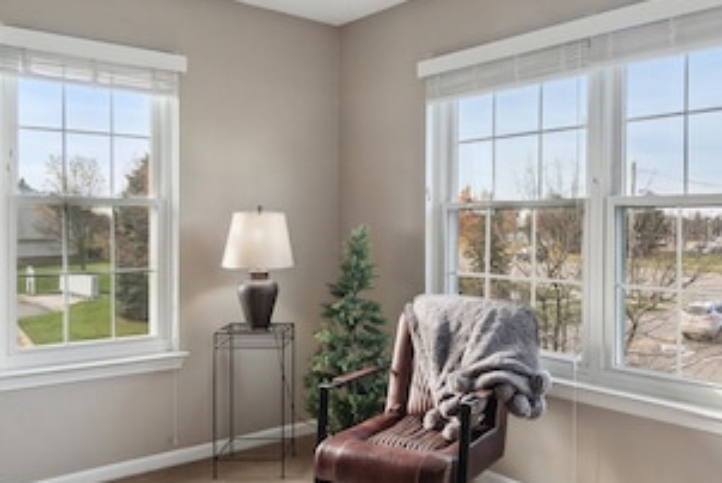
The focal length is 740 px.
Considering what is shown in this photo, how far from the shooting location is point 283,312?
14.3 feet

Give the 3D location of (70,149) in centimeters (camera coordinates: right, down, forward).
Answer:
(-138, -45, 373)

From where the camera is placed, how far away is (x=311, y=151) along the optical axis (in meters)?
4.45

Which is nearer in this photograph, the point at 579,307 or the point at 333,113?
the point at 579,307

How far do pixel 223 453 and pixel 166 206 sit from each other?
1382mm

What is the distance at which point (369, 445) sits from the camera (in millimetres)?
2761

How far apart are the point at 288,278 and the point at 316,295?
22cm

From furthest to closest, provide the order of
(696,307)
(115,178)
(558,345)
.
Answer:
(115,178), (558,345), (696,307)

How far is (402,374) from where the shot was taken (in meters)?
3.27

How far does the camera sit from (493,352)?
9.52 feet

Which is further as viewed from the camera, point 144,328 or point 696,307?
point 144,328

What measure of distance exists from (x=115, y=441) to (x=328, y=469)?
151 cm

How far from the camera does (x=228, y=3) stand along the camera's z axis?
4.12m

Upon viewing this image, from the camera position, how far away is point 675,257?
9.17ft

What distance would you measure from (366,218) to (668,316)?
77.0 inches

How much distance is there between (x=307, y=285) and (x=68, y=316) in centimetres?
131

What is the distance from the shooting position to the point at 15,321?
141 inches

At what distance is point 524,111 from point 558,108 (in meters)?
0.21

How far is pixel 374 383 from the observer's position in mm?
3816

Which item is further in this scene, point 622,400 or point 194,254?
point 194,254

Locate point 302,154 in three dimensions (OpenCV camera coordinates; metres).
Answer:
(-0.33, -0.52, 4.41)

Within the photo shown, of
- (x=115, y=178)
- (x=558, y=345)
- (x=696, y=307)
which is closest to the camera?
(x=696, y=307)

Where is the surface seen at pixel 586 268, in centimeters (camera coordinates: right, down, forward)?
(98, 12, 308)
